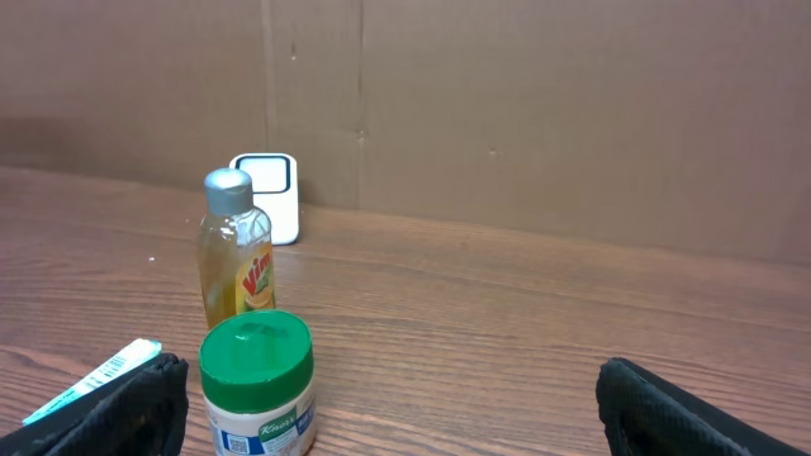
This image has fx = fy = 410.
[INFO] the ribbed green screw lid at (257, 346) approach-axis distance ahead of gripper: 12 centimeters
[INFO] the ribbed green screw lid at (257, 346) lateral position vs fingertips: 9 centimeters to the left
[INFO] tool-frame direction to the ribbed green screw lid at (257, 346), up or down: down
